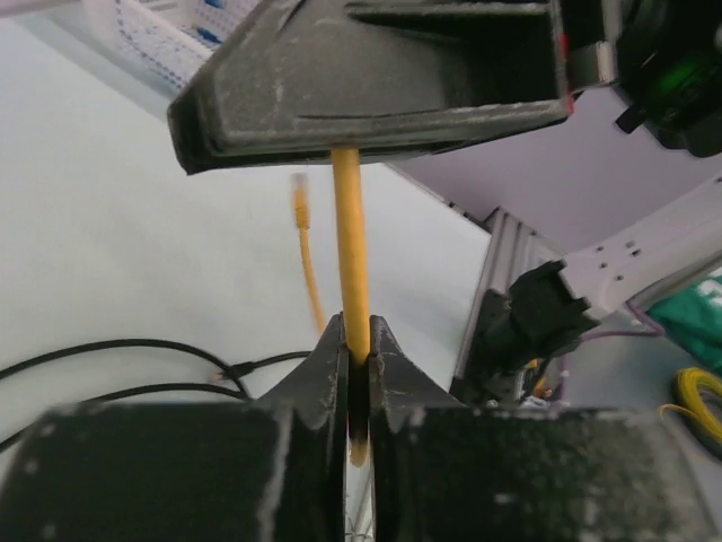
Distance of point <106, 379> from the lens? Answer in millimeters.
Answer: Somewhere near 351 mm.
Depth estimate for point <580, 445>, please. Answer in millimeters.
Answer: Roughly 32 mm from the viewpoint.
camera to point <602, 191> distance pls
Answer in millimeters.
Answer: About 695 mm from the camera.
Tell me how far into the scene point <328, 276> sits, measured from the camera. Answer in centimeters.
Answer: 51.6 cm from the camera.
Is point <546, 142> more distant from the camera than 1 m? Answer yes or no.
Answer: No.
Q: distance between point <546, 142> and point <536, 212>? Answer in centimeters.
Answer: Best guess: 12.7 cm.
